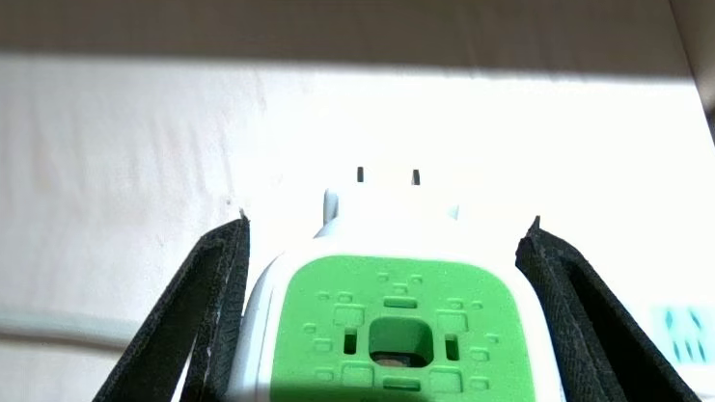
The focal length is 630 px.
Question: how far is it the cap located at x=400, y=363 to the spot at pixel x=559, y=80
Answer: Around 0.342m.

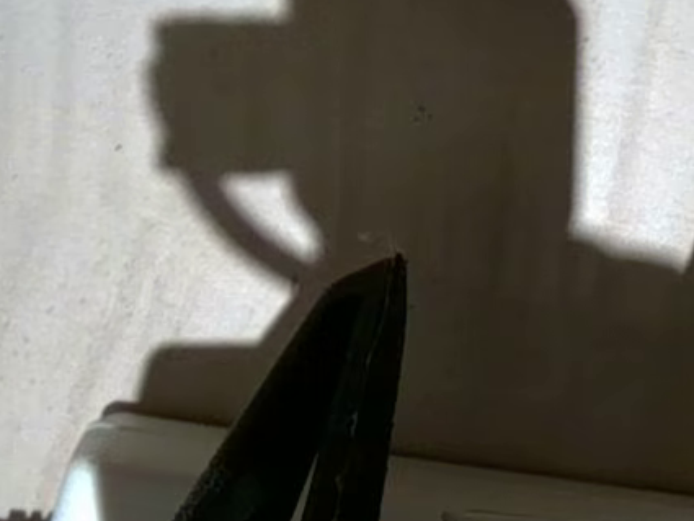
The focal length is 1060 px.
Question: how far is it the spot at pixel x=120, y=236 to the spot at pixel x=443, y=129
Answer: Around 0.055m.

